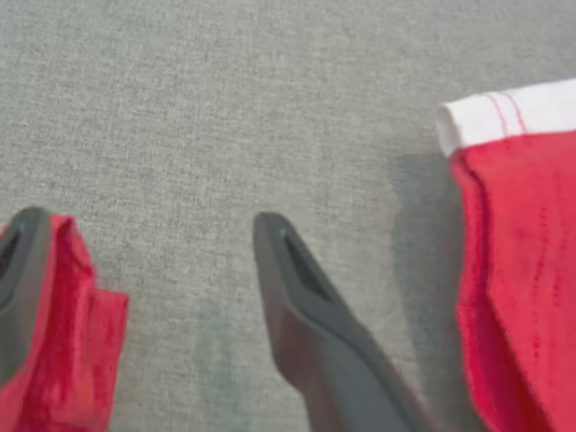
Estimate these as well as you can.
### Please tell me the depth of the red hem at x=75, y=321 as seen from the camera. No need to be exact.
About 13 cm.

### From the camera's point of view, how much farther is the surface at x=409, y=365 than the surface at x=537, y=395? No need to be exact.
About 3 cm.

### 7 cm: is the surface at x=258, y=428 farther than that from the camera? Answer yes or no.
Yes.

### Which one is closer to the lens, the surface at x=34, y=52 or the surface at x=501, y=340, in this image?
The surface at x=501, y=340.

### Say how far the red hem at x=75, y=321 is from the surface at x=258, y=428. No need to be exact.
About 6 cm.

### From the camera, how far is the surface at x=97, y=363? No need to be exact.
About 13 cm.

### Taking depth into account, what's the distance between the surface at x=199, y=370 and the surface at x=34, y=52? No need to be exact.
About 13 cm.

